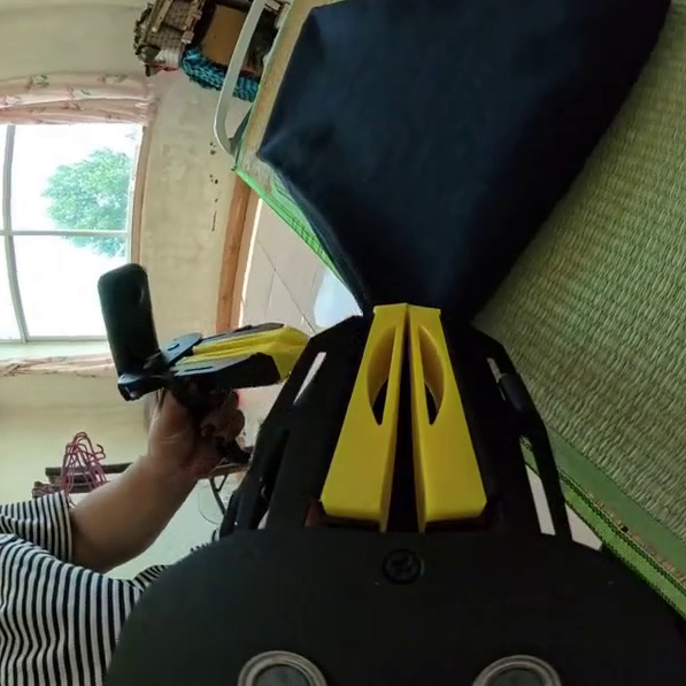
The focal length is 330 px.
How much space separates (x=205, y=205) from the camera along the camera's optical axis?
3.429 metres

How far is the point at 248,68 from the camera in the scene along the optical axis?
2118 millimetres

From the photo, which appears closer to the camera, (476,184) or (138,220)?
(476,184)

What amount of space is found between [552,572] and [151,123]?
3.887m

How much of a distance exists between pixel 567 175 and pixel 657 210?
70 mm

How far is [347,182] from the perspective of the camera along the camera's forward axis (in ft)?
1.189

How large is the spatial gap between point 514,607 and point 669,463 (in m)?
0.199

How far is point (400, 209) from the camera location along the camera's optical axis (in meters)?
0.289

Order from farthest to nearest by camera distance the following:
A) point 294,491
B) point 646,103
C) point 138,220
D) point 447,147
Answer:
1. point 138,220
2. point 447,147
3. point 646,103
4. point 294,491

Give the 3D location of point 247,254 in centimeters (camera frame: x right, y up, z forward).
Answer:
(-109.2, 96.2, 355.0)

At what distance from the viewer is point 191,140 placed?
291.0 centimetres

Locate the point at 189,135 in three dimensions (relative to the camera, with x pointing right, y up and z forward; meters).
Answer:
(-1.719, 2.096, 2.864)

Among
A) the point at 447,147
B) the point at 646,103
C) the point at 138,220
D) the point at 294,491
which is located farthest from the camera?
the point at 138,220

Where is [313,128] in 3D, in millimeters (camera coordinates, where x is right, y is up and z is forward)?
(-58, 321, 434)

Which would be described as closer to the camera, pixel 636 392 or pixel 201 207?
pixel 636 392

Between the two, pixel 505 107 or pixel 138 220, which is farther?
pixel 138 220

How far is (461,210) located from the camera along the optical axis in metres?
0.228

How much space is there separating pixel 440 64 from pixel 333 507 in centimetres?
34.7

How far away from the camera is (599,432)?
0.566 feet

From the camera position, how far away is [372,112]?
32.3 cm

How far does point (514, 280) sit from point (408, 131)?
185 mm

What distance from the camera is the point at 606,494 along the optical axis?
16.6 cm

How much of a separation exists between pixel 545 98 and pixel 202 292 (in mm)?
4391
